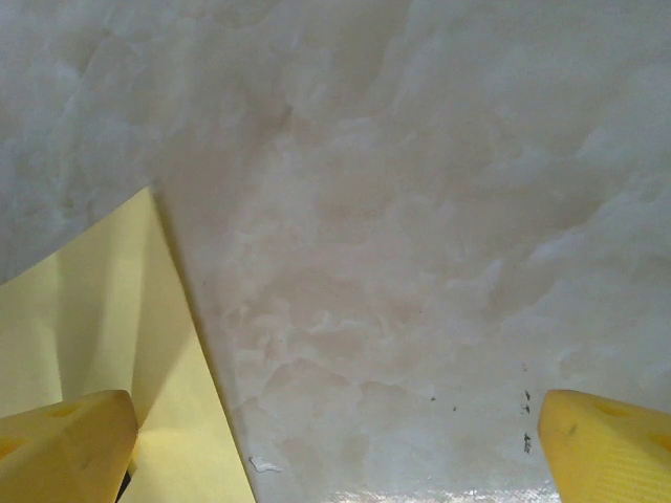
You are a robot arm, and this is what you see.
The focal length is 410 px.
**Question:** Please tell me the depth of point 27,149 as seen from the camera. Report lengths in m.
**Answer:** The depth is 0.258 m.

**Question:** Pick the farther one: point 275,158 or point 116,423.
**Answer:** Point 275,158, by depth.

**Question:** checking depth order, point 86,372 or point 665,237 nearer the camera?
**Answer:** Point 665,237 is nearer the lens.

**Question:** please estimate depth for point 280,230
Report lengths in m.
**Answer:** That's 0.179 m.

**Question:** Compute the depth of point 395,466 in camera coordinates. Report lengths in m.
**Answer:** The depth is 0.159 m.

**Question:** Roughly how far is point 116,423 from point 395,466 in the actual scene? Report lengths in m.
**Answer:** That's roughly 0.111 m.

